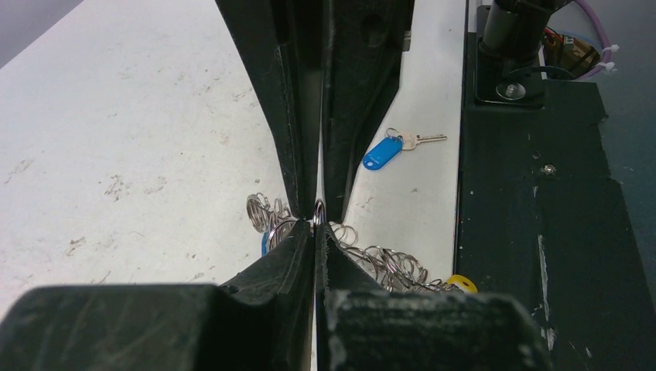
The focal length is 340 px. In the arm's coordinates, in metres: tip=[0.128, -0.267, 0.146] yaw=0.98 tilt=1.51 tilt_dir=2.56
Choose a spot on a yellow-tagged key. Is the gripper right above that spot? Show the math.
Yellow-tagged key: pixel (456, 280)
Where the gripper would land: (338, 314)
Error right in the picture ~ 0.095 m
Error up in the picture ~ 0.024 m
Picture right, in the arm's axes = (cos(yaw), sin(yaw)) = (cos(0.98), sin(0.98)) = (0.557, 0.830)
Picture up, in the arm's axes = (-sin(yaw), cos(yaw)) = (-0.830, 0.557)
Move = error right * picture right + error up * picture up = 0.095 * (0.557, 0.830) + 0.024 * (-0.830, 0.557) = (0.033, 0.092) m
Goal = tip + move = (0.128, -0.267) + (0.033, 0.092) = (0.161, -0.175) m
Distance to move = sqrt(0.033**2 + 0.092**2) = 0.098 m
Lined up (within 0.02 m)? 0.098 >= 0.02, so no
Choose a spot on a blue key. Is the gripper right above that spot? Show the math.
Blue key: pixel (388, 148)
Where the gripper would land: (338, 314)
Error right in the picture ~ 0.054 m
Error up in the picture ~ 0.162 m
Picture right, in the arm's axes = (cos(yaw), sin(yaw)) = (cos(0.98), sin(0.98)) = (0.557, 0.830)
Picture up, in the arm's axes = (-sin(yaw), cos(yaw)) = (-0.830, 0.557)
Move = error right * picture right + error up * picture up = 0.054 * (0.557, 0.830) + 0.162 * (-0.830, 0.557) = (-0.104, 0.135) m
Goal = tip + move = (0.128, -0.267) + (-0.104, 0.135) = (0.024, -0.132) m
Distance to move = sqrt((-0.104)**2 + 0.135**2) = 0.170 m
Lined up (within 0.02 m)? 0.170 >= 0.02, so no
